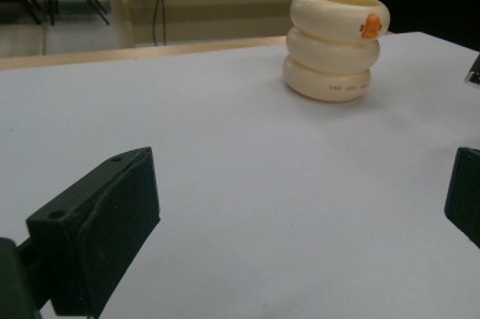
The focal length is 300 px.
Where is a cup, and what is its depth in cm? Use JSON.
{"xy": [339, 18], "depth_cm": 27.9}
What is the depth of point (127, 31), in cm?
141.2
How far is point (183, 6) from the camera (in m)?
1.405
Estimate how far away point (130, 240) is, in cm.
7.7
